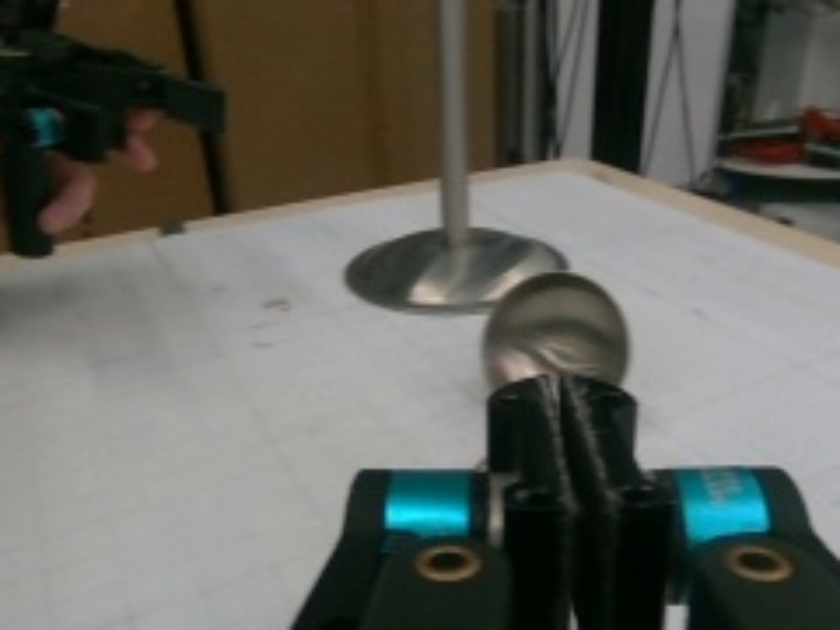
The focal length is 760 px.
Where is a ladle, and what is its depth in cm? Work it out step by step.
Pixel: (558, 334)
Endpoints: (483, 331), (623, 327)
Apparent size = √((623 - 483)² + (331 - 327)²) = 140 px
Physical size ≈ 6.1 cm
Distance from the camera = focal length × physical size / apparent size = 760 × 6.1 / 140 = 33.1 cm
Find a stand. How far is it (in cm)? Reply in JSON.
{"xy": [453, 257], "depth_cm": 49.5}
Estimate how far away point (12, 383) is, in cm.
38.6
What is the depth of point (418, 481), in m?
0.086
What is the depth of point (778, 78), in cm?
288.2
